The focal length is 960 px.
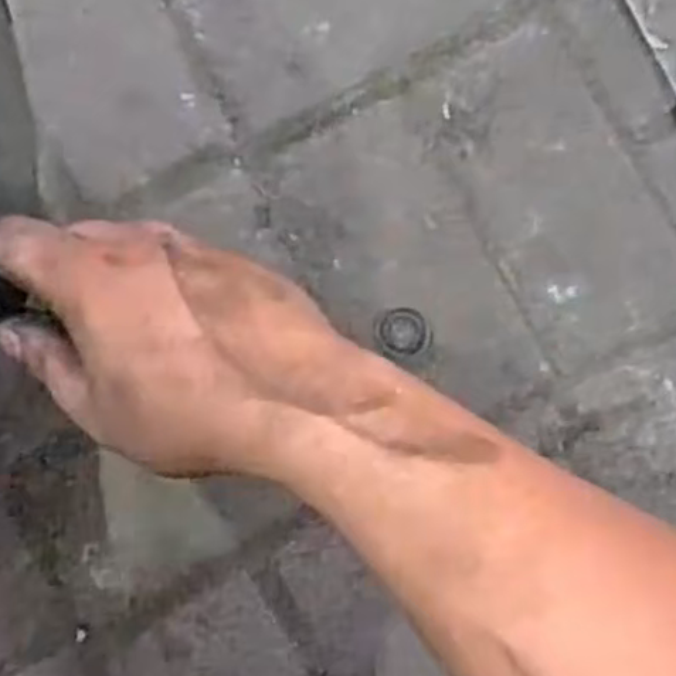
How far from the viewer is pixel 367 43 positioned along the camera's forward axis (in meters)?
0.588

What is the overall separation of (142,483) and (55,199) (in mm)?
176

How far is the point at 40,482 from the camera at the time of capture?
0.598 meters

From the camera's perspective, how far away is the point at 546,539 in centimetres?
28.8

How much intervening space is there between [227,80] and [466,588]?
0.392 m

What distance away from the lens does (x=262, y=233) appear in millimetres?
590

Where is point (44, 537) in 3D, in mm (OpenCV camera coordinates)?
(-171, 118, 599)

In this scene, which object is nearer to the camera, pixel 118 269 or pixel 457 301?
pixel 118 269

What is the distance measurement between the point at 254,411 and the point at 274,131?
311 millimetres

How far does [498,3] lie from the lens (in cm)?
58.4

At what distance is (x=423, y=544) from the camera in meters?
0.298

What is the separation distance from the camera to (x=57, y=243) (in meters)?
0.338

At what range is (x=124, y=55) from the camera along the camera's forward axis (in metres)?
0.591

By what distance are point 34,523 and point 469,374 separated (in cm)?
27.2

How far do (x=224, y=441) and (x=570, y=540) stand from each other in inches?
4.59

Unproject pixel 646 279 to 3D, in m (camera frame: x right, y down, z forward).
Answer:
(0.191, -0.036, 0.573)

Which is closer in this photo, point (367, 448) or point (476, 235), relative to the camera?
point (367, 448)

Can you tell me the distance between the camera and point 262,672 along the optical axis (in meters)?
0.581

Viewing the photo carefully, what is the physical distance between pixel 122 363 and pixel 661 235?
37.3 cm

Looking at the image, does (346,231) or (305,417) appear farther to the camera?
(346,231)

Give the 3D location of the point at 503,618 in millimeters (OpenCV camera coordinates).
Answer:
(50, 84, 285)
